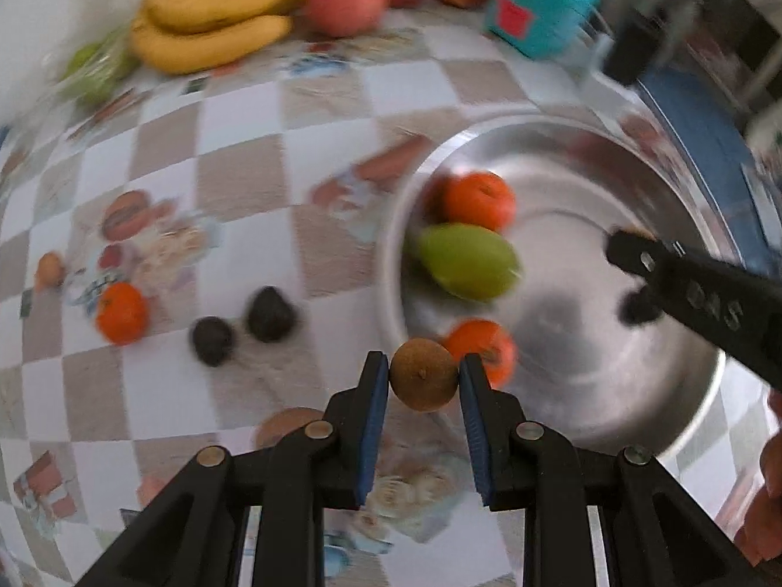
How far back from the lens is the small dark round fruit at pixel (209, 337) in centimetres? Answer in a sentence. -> Seen from the camera, the small dark round fruit at pixel (209, 337) lies at a depth of 16.1 centimetres.
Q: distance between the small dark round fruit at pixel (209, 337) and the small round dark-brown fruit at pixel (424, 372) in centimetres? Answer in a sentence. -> As the crow flies, the small dark round fruit at pixel (209, 337) to the small round dark-brown fruit at pixel (424, 372) is 11.8 centimetres.
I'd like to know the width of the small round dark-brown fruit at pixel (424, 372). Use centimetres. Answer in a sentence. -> To fit around the small round dark-brown fruit at pixel (424, 372), the fingers should spread 2.5 centimetres.
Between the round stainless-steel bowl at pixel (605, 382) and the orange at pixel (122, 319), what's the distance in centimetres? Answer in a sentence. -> Going straight from the round stainless-steel bowl at pixel (605, 382) to the orange at pixel (122, 319) covers 28.9 centimetres.
